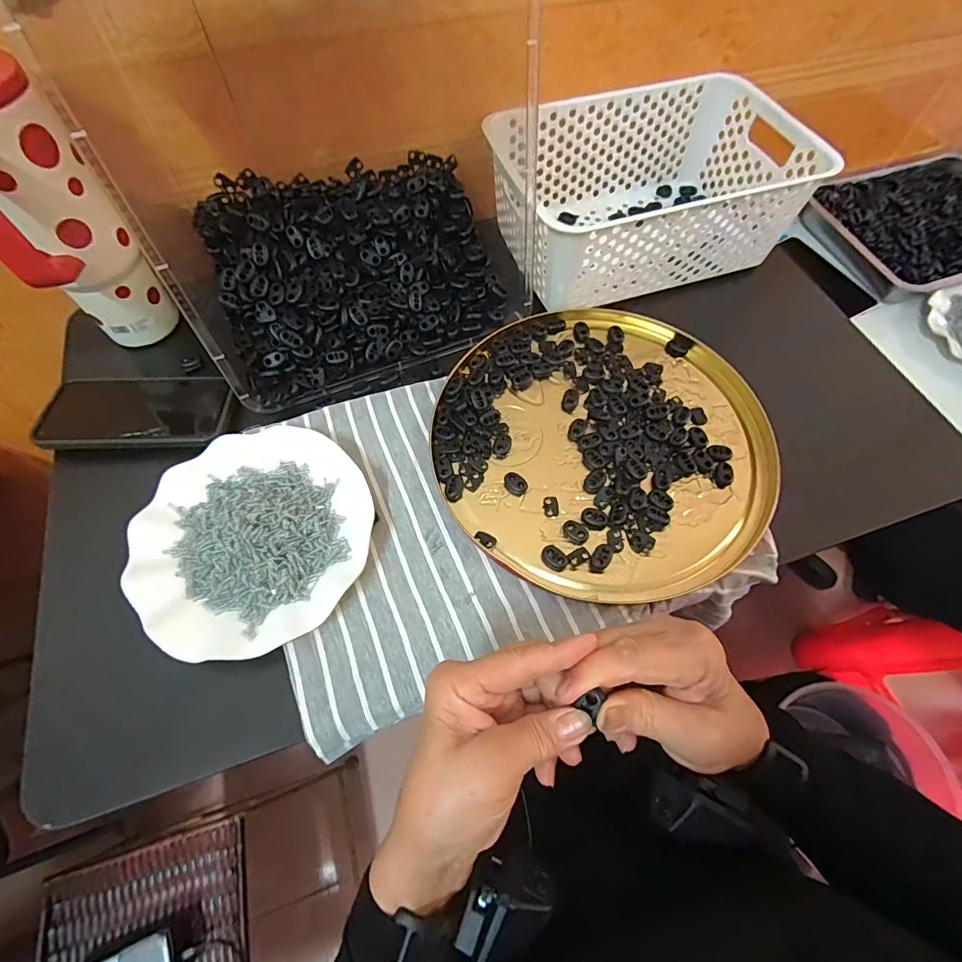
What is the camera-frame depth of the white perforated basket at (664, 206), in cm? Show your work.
Opposite edges: (495, 218), (841, 157)
True span parallel to the image plane ≈ 37.6 cm
Apparent span = √((841 − 495)² + (218 − 157)²) = 351 px
Focal length ≈ 470 px
Distance = focal length × true span ÷ apparent span = 470 × 37.6 ÷ 351 = 50.3 cm
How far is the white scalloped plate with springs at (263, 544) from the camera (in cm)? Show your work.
Opposite edges: (126, 542), (370, 542)
True span parallel to the image plane ≈ 19.4 cm
Apparent span = 370 − 126 = 244 px
Distance = focal length × true span ÷ apparent span = 470 × 19.4 ÷ 244 = 37.4 cm
